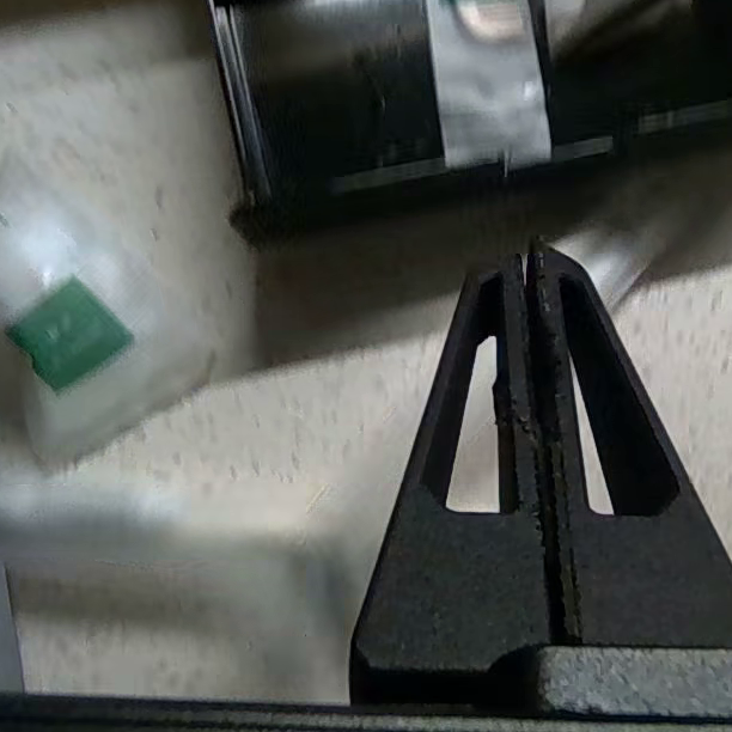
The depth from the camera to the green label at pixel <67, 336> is 24.0 cm.
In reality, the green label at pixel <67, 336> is 2.8 cm wide.
